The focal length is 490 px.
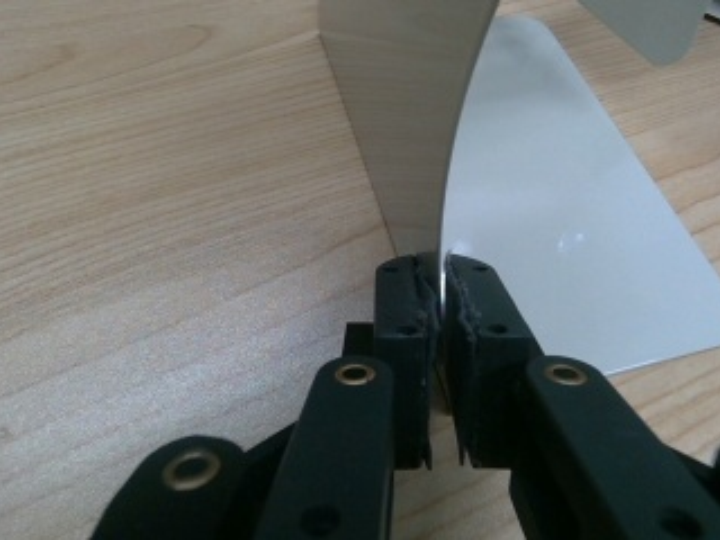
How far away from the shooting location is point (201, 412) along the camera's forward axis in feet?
0.331

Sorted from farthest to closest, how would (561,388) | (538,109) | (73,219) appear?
(538,109) → (73,219) → (561,388)

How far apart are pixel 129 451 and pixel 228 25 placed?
13.8 cm

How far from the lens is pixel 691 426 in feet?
0.350

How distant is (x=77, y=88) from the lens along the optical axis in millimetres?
145

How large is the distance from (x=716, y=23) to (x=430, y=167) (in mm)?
198

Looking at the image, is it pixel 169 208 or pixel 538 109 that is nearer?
pixel 169 208

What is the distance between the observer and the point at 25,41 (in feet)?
0.505

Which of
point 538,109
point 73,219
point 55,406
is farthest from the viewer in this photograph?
point 538,109

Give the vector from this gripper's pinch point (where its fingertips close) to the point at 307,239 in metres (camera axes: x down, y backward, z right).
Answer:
(-0.015, -0.012, -0.028)

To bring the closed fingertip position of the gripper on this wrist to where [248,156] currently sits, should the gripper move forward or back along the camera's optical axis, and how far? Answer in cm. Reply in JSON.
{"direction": "forward", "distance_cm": 2.5}

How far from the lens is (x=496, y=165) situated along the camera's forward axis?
0.137m

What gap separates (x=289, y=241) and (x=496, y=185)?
2.26 inches

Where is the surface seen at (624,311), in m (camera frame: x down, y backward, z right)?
(0.011, -0.121, 0.067)

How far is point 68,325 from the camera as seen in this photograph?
0.108m

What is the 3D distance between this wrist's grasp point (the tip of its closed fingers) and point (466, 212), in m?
0.027

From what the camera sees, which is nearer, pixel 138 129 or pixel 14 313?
pixel 14 313

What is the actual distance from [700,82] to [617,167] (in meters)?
0.071

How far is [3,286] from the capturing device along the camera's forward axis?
0.111 metres

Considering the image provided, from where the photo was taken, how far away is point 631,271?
0.419 feet

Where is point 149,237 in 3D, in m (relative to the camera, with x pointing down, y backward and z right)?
(-0.008, -0.121, -0.051)

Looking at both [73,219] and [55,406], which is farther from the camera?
[73,219]

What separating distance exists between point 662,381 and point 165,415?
0.112 m

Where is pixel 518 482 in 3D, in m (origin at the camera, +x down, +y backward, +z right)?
(0.032, -0.071, 0.024)

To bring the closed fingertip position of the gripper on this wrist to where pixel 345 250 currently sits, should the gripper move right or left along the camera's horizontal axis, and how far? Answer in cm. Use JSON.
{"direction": "left", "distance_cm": 1.9}

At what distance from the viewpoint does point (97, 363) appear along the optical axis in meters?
0.104

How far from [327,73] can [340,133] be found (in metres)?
0.027
